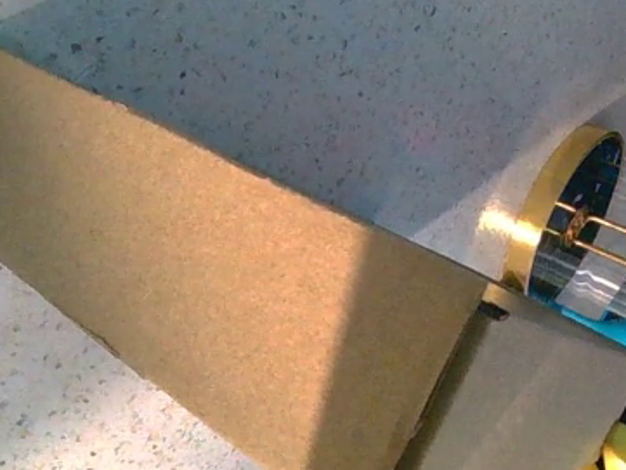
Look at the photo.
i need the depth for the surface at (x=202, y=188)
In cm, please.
11.5 centimetres
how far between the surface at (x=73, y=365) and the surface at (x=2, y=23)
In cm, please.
11.1 centimetres
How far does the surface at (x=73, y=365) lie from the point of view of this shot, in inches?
8.9 inches
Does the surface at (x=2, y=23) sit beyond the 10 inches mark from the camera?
no
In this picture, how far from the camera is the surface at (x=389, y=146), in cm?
31.4 centimetres
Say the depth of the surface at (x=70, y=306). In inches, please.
5.2 inches
